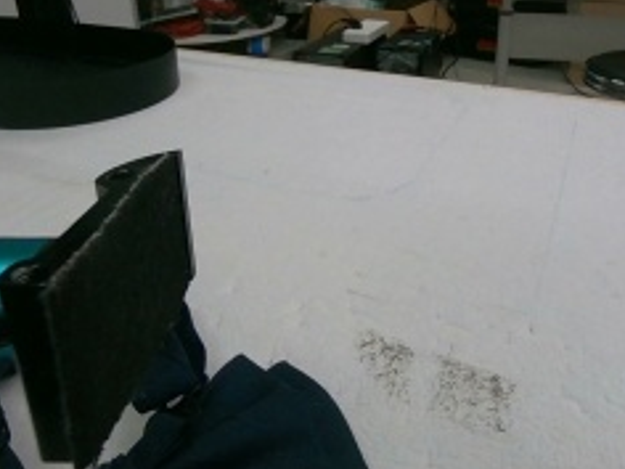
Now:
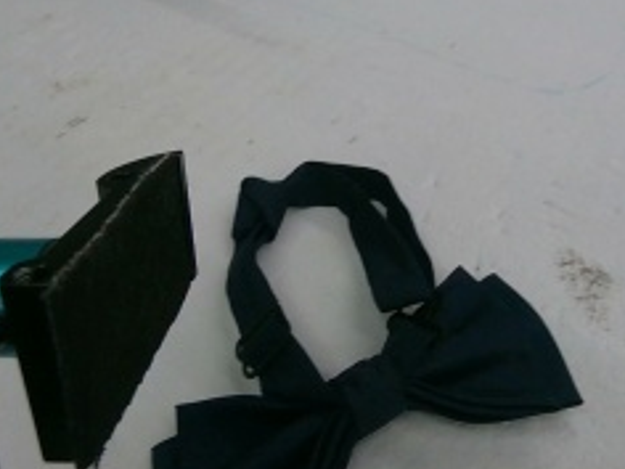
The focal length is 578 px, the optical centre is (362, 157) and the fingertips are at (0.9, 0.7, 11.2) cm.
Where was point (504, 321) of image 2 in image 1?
[291, 407]
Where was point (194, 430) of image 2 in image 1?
out of view
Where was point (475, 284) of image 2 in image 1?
[262, 374]
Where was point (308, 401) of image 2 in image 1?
out of view
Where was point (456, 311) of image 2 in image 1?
[232, 400]
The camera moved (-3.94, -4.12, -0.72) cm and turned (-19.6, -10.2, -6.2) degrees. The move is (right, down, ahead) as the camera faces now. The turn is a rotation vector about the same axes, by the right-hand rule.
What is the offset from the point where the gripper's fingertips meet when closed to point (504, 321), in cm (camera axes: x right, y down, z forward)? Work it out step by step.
Same point in image 1: (291, 407)
Lens distortion: small
With the camera's turn undone = (291, 407) rotated by (19.6, 10.2, 6.2) degrees = (382, 191)
Disparity in y = 191 − 321 = -130 px
Pixels from centre = 191 − 157 = 34 px
Depth = (focal length × move down − pixels from centre × move ahead) / disparity = (578 × (-4.12) − 34 × (-0.72)) / (-130) = (-2381.36 − (-24.48)) / (-130) = -2356.88 / (-130) = 18.1 cm
Right of the camera = (x − centre x) × depth / focal length = (504 − 362) × 18.1 / 578 = 4.4 cm
Down from the camera = (y − centre y) × depth / focal length = (321 − 157) × 18.1 / 578 = 5.1 cm
Offset = (right, down, depth) − fingertips = (4.4, 5.1, 18.1) − (0.9, 0.7, 11.2) = (3.5, 4.4, 6.9) cm
Between the fingers? no
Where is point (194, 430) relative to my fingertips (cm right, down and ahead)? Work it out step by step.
Same point in image 1: out of view, so can't triangulate
Depth by eye ≈ 15.4 cm
Right of the camera = (x − centre x) × depth / focal length = (194 − 362) × 15.4 / 578 = -4.5 cm
Down from the camera = (y − centre y) × depth / focal length = (430 − 157) × 15.4 / 578 = 7.3 cm
Offset = (right, down, depth) − fingertips = (-4.5, 7.3, 15.4) − (0.9, 0.7, 11.2) = (-5.4, 6.6, 4.2) cm
Between the fingers? no
